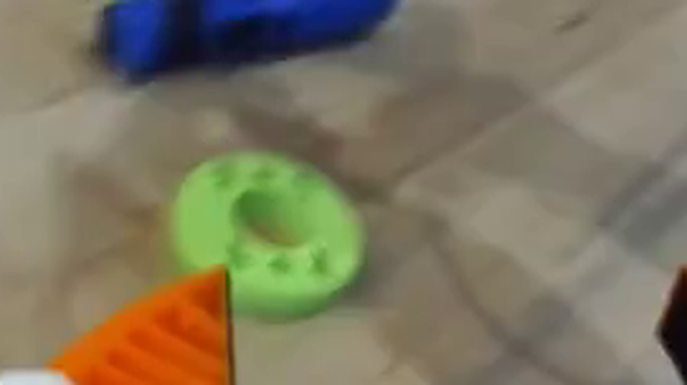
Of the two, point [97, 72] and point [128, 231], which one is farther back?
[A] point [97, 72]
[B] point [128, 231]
[A] point [97, 72]
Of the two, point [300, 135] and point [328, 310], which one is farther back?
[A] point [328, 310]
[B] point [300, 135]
[B] point [300, 135]
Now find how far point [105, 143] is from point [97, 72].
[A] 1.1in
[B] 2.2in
[B] 2.2in
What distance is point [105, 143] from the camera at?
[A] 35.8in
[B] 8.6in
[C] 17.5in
[C] 17.5in
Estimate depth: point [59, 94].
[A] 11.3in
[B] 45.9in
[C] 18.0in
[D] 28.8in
[C] 18.0in
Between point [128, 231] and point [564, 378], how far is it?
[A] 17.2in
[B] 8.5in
[B] 8.5in
